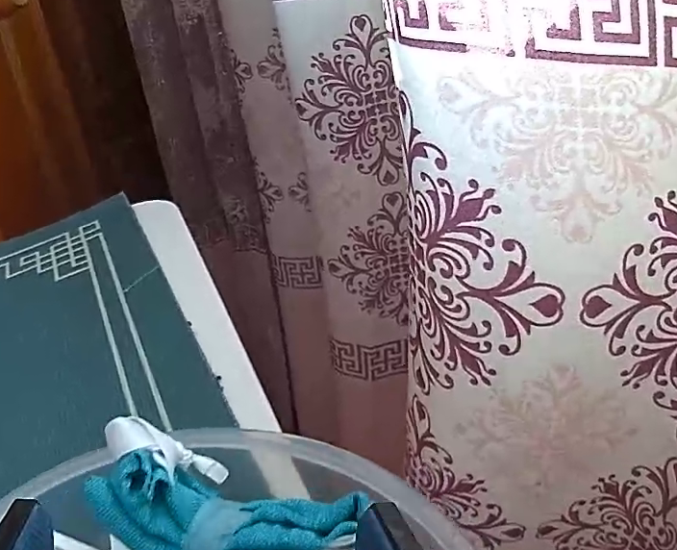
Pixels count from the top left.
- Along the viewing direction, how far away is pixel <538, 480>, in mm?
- 283 mm.
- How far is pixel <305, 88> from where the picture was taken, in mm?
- 472 mm.
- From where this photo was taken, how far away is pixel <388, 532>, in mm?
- 101 mm.
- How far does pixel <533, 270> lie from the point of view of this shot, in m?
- 0.221 m.
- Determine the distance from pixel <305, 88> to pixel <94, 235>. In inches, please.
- 8.2 in.
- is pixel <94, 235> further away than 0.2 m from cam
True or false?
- True.
